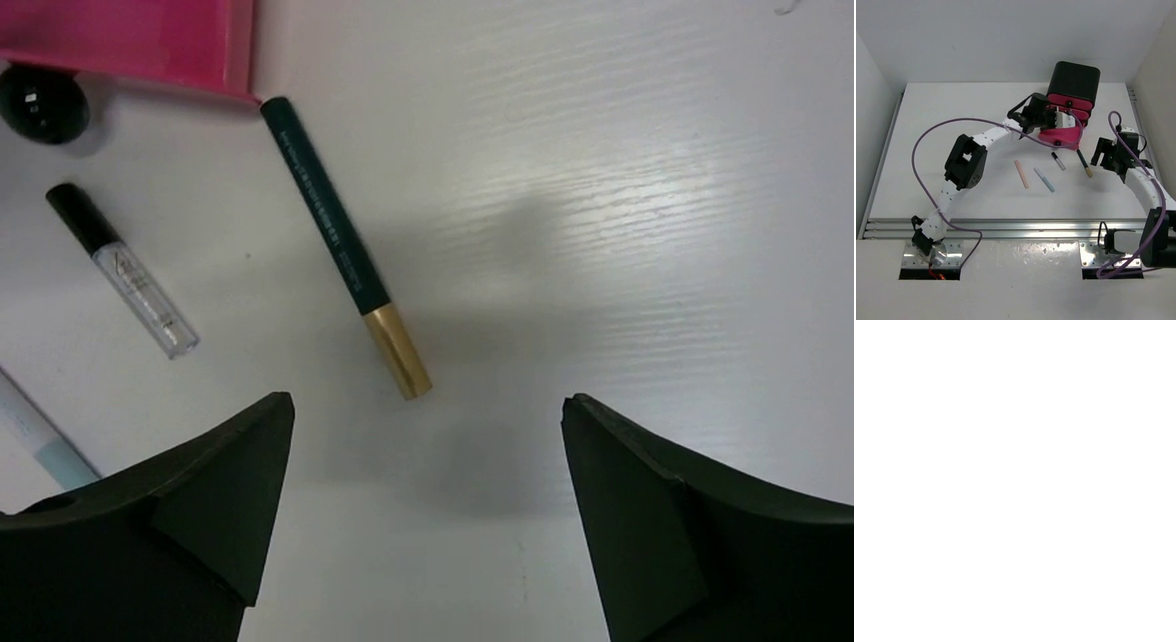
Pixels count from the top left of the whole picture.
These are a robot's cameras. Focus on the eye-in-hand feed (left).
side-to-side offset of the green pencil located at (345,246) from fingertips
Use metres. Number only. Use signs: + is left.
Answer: +0.033
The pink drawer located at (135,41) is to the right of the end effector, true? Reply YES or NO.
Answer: NO
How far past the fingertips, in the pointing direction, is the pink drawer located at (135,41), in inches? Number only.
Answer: 5.8
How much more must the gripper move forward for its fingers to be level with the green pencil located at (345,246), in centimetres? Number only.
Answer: 8.0
